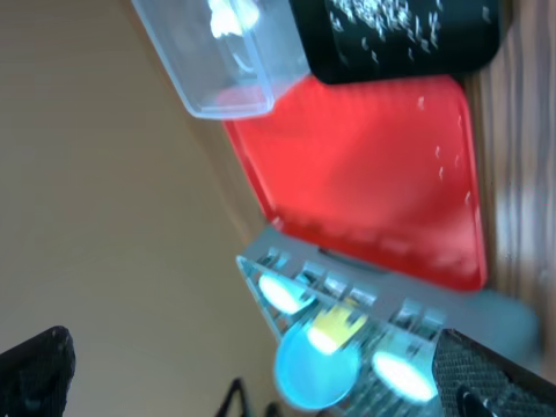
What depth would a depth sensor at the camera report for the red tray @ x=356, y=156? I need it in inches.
19.3 in.
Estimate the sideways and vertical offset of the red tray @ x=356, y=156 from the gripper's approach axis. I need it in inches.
5.1 in right; 2.9 in down.
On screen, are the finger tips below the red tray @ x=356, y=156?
Yes.
